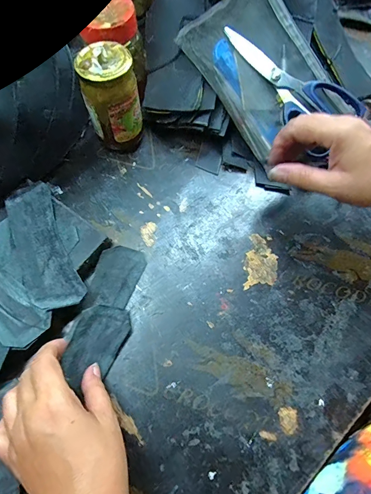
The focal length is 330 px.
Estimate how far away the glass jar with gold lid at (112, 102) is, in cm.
38.1
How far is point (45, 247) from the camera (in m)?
0.344
